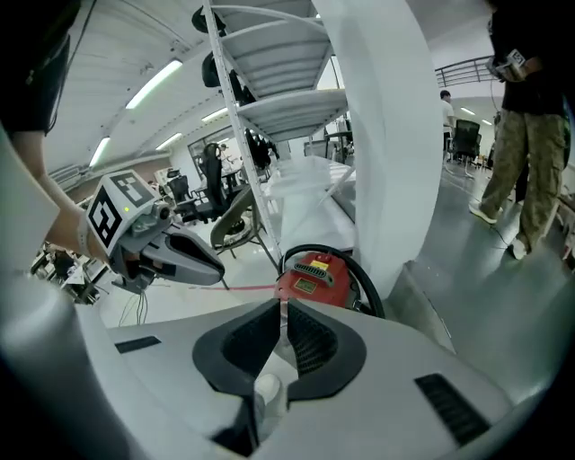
Depth to the spot at pixel (252,256), please. In centimeters, please.

128.1 centimetres.

Which is further off, the red vacuum cleaner or the spot at pixel (307,172)? If it isn't there, say "null".

The spot at pixel (307,172).

How far is the spot at pixel (389,228) from where the picture was taken in centimeters?

40.1 centimetres.

